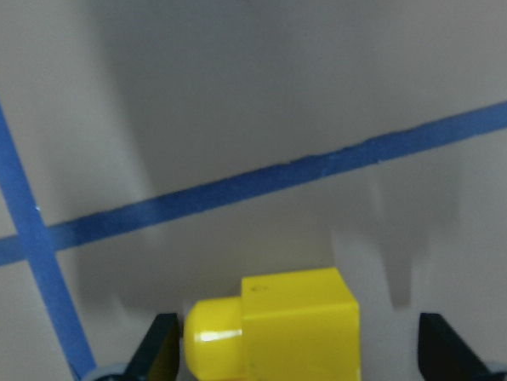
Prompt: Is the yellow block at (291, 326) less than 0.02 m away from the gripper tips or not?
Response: No.

